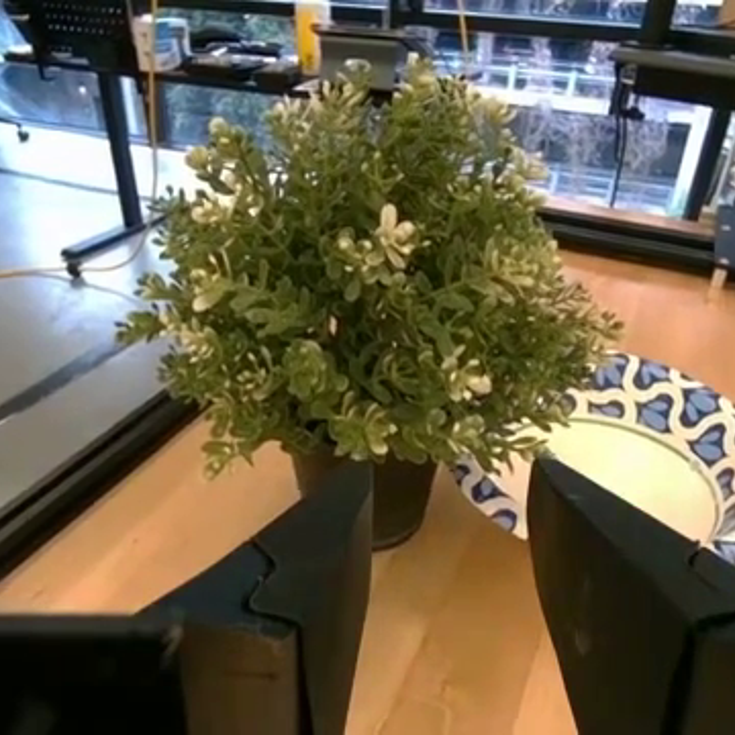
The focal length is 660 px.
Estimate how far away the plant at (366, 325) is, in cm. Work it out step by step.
True span ≈ 13.6 cm
Edges: (264, 127), (437, 462)
Span in the image = √((437 − 264)² + (462 − 127)²) = 377 px
Depth = focal length × true span / span in the image = 660 × 13.6 / 377 = 23.8 cm
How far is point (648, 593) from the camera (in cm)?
6.5
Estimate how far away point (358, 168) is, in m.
0.24
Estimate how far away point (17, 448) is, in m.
1.65
